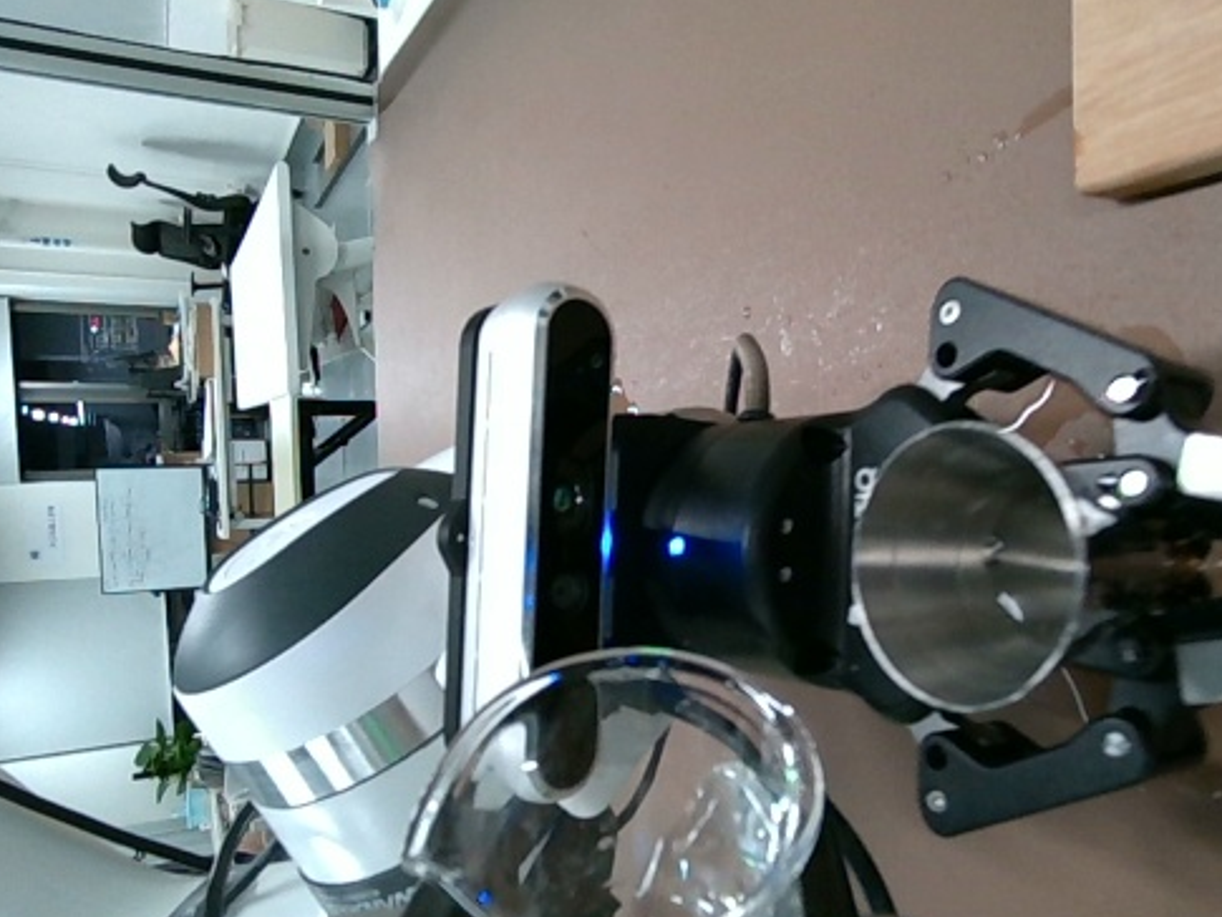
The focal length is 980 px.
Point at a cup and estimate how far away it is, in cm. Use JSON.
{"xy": [623, 812], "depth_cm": 15.4}
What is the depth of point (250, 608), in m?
0.254
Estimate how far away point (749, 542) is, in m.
0.207
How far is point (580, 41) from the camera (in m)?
0.621
